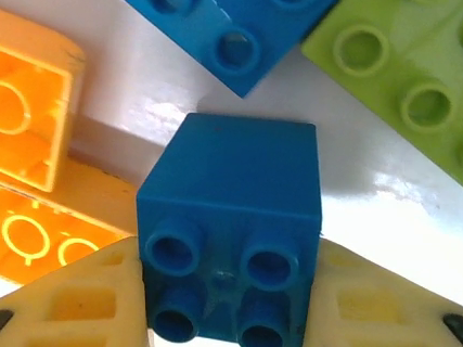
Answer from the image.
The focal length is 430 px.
In the wrist camera's frame, what's the left/right, up/down and forward/back translation from the light green plastic brick seen at (x=438, y=42) to the blue lego seen at (x=229, y=210)? Use centimeters. left 3.8 / down 3.0 / back 0.2
is the blue lego seen at (x=229, y=210) less than 2 centimeters across
Write 1 for yes and 0 for no. 0
